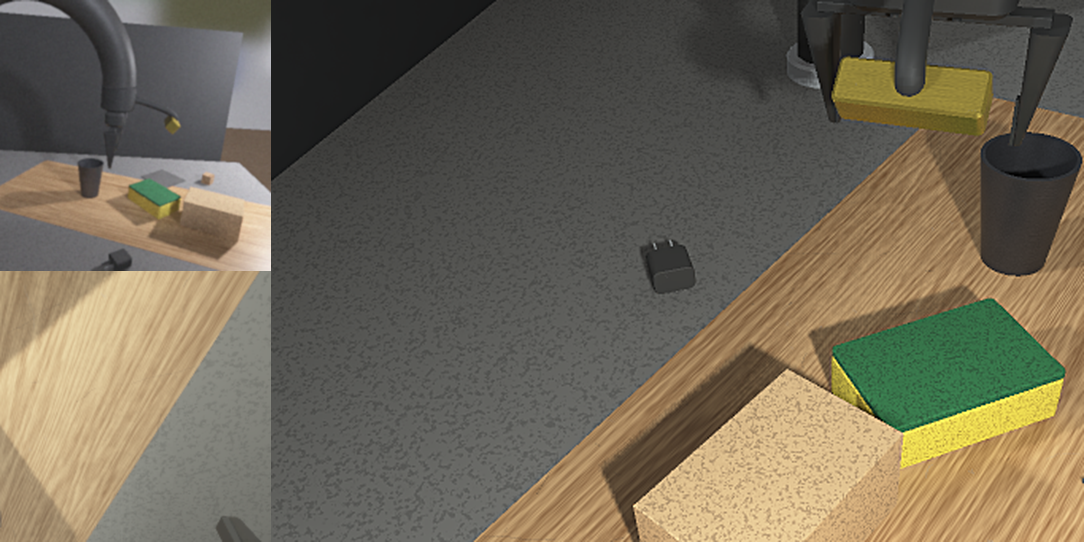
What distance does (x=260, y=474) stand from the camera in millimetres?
352

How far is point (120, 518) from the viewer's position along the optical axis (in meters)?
0.356

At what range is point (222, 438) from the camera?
31.3 centimetres

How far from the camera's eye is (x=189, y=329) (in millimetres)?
243
